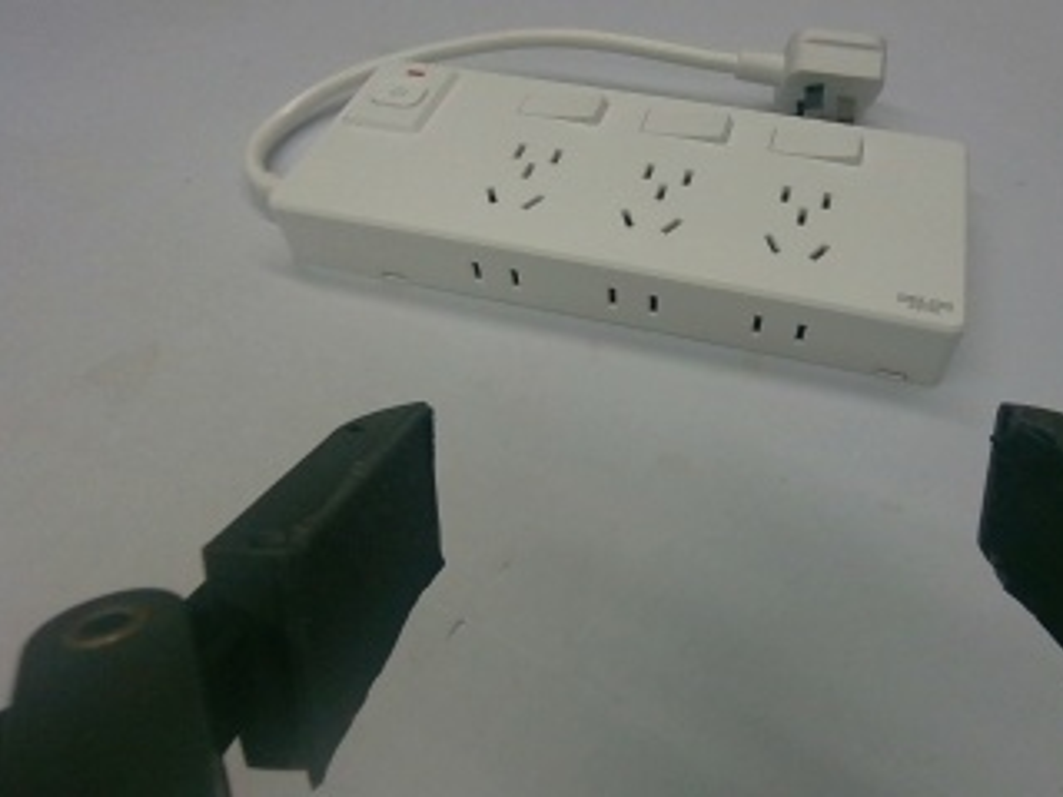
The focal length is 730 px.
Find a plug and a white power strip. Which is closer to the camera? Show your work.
Plug: at (832, 71), depth ≈ 25.3 cm
White power strip: at (755, 230), depth ≈ 21.4 cm
Comparison: 21.4 < 25.3
Closer: white power strip
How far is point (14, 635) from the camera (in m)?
0.17
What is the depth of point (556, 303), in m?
0.23
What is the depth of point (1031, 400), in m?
0.21
